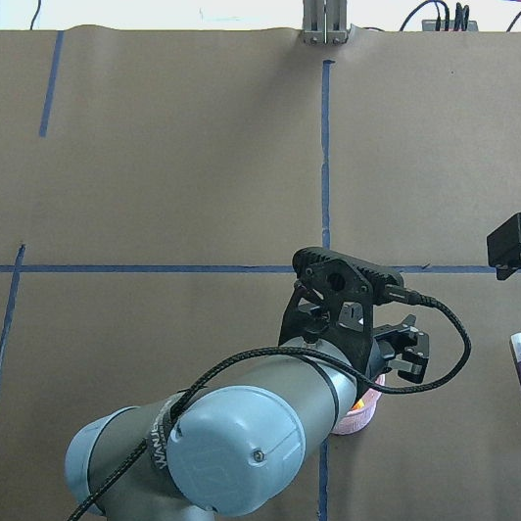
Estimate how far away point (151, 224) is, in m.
0.92
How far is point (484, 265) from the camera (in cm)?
90.3
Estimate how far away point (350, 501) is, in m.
0.79
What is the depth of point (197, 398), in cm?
46.0
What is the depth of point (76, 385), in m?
0.84
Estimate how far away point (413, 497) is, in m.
0.79
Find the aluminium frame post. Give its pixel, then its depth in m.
(324, 21), 0.992 m
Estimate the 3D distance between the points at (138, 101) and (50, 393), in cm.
44.6
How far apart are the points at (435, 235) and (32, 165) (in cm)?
56.3
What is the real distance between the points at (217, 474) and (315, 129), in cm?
68.6
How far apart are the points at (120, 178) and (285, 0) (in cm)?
50.0
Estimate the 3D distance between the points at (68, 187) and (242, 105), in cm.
27.0
